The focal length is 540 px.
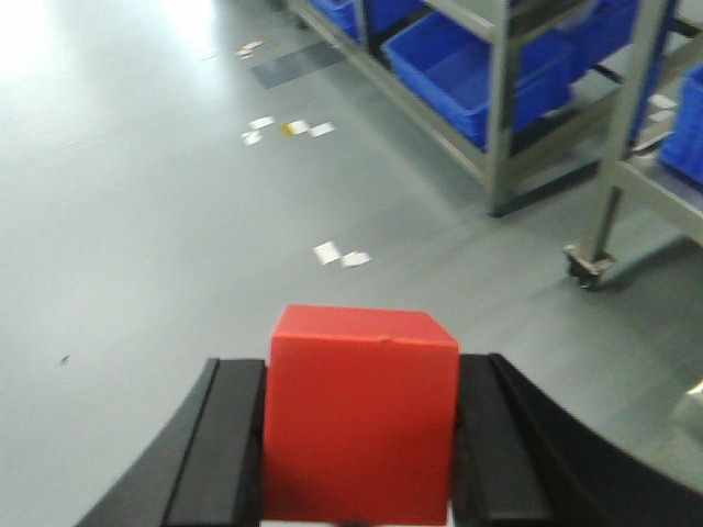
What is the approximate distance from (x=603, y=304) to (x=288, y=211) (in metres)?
0.82

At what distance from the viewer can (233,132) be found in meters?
1.76

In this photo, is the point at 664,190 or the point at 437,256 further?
the point at 437,256

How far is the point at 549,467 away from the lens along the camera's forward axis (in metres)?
0.08

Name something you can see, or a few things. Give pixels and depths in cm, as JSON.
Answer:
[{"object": "red cube", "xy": [361, 412], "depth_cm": 10.2}]

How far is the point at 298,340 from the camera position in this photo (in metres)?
0.10

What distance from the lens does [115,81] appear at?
207.1 cm

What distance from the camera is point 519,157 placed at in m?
1.31

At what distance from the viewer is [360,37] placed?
1.64m

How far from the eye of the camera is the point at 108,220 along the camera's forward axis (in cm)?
157.2

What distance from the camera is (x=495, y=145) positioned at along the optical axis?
124.4 centimetres

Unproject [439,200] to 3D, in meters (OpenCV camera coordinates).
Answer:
(0.244, -0.121, 1.453)

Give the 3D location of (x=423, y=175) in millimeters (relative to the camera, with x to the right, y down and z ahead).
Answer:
(209, -198, 1523)

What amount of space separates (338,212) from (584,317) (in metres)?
0.66

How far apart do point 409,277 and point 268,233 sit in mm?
405

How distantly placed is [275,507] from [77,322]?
140.5 cm

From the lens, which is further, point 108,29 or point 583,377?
point 108,29

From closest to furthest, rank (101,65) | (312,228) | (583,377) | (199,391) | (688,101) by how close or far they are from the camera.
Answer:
1. (199,391)
2. (688,101)
3. (583,377)
4. (312,228)
5. (101,65)
